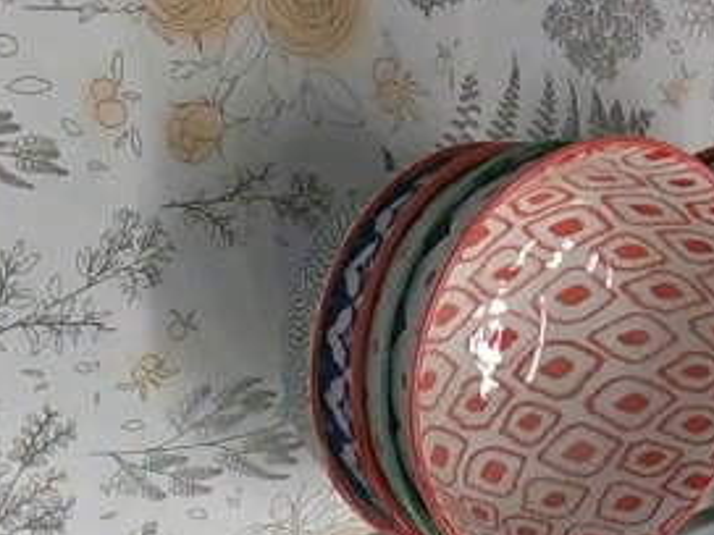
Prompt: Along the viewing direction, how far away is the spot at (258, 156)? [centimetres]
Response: 31.4 cm

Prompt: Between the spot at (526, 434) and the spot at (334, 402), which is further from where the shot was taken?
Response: The spot at (526, 434)

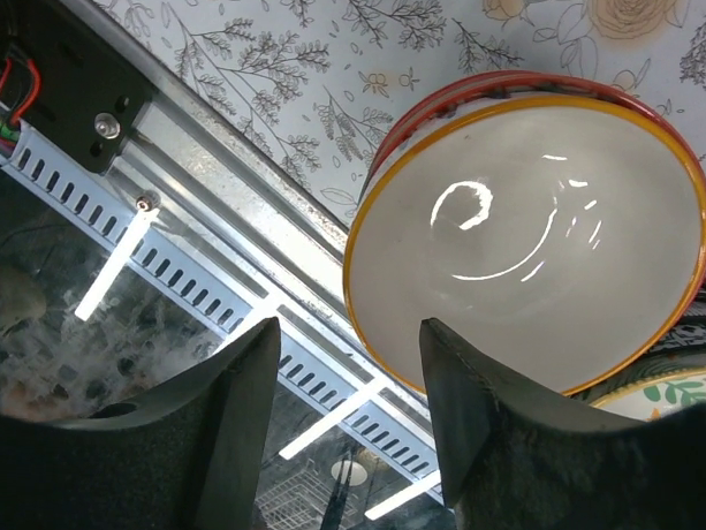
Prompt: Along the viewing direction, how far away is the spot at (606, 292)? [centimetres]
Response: 16.4 cm

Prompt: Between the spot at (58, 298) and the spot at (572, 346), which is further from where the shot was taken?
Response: The spot at (58, 298)

